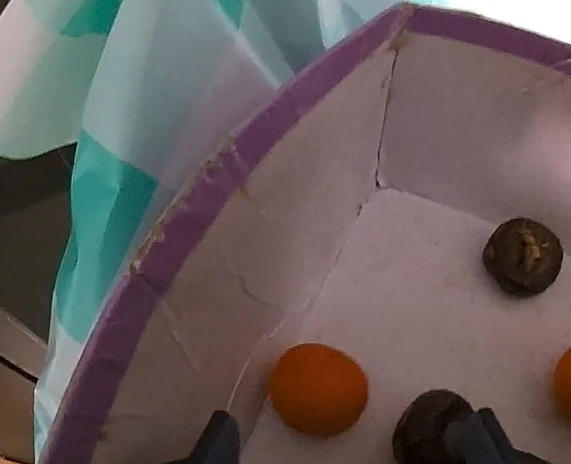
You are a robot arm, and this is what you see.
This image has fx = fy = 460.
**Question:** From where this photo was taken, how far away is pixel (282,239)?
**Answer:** 6.4 in

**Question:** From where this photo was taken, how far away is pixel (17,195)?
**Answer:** 15.4 in

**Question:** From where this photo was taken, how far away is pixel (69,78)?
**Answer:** 5.8 in

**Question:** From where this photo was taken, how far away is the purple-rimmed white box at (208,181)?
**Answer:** 4.7 in

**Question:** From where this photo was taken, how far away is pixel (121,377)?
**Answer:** 4.0 in

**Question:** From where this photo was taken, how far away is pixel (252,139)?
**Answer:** 5.1 in

